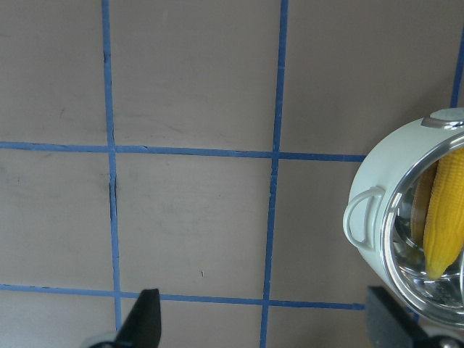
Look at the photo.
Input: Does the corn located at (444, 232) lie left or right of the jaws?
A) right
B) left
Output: A
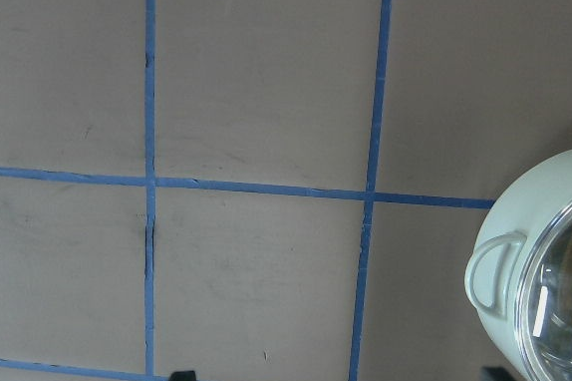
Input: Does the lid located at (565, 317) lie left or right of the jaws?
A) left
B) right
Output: B
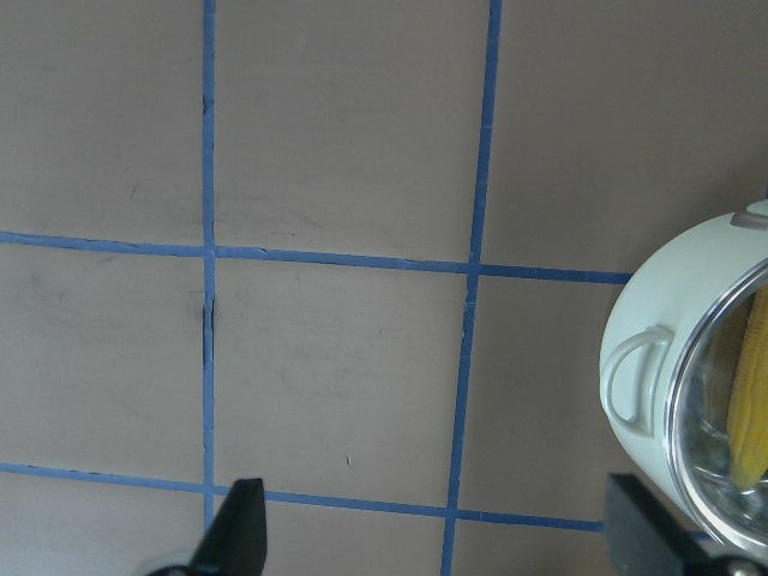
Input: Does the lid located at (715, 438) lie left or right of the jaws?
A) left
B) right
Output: B
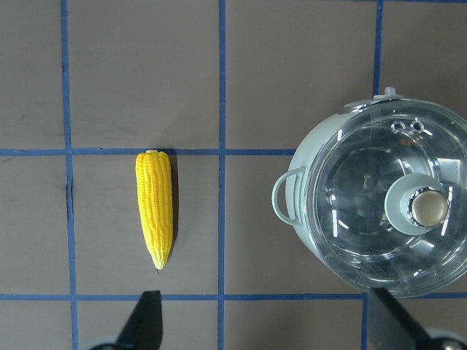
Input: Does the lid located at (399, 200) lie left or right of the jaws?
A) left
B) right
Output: B
